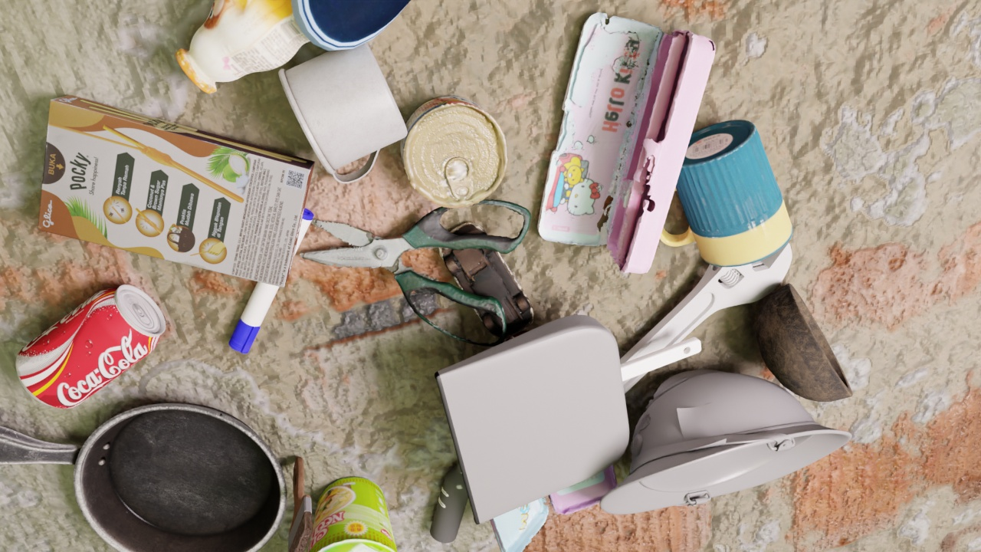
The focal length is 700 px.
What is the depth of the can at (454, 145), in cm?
58.3
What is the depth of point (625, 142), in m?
0.55
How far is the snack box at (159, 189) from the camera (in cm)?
55.1
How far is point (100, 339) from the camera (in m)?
0.55
